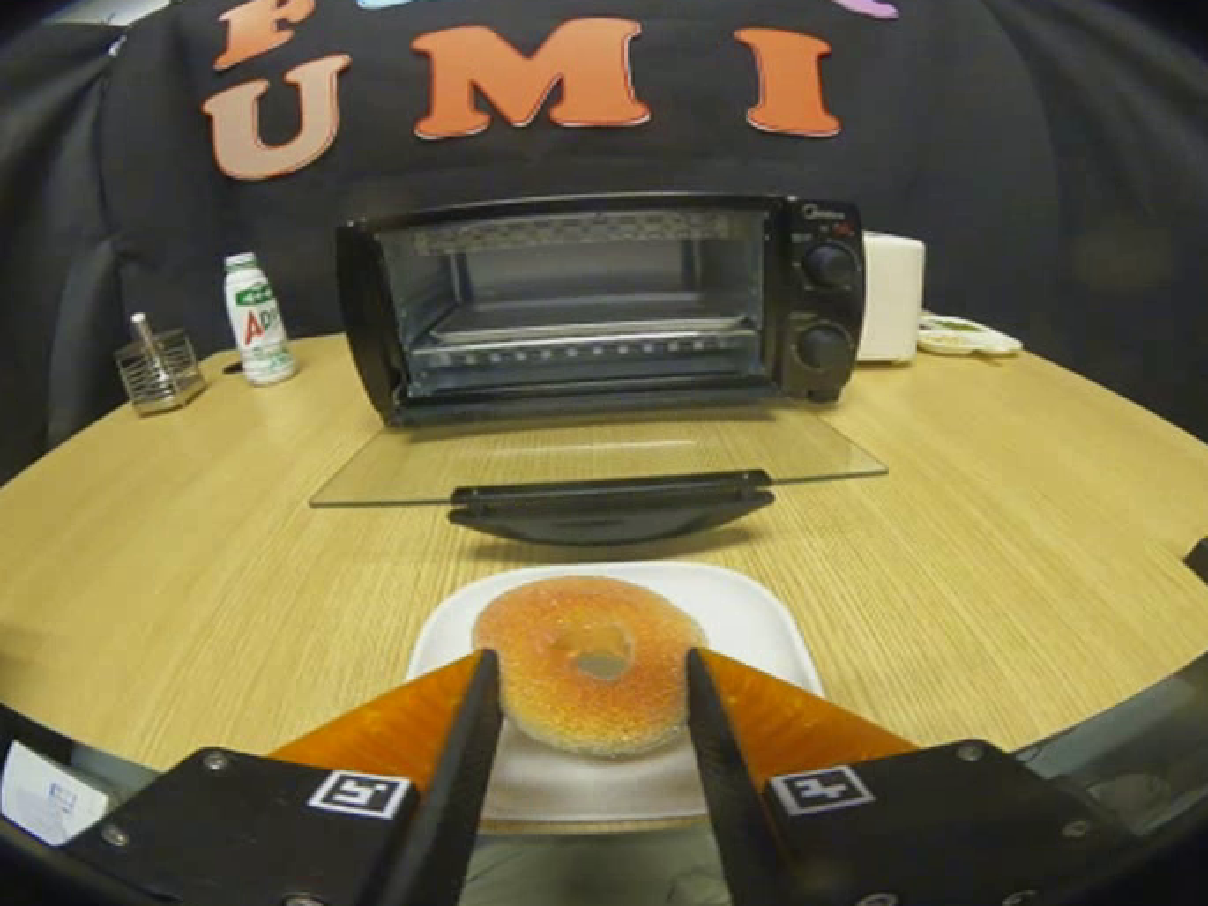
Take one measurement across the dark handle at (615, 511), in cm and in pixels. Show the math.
Real span ≈ 15.3 cm
Edge pixels: (452, 522), (771, 502)
Span in pixels = √((771 − 452)² + (522 − 502)²) = 320 px
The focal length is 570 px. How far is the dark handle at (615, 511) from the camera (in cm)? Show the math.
Distance = focal length × real span ÷ span in pixels = 570 × 15.3 ÷ 320 = 27.3 cm
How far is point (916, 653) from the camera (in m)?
0.19
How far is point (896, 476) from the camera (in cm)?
33.5
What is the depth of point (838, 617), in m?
0.22
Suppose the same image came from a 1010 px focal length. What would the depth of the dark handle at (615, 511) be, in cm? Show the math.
Distance = focal length × real span ÷ span in pixels = 1010 × 15.3 ÷ 320 = 48.3 cm
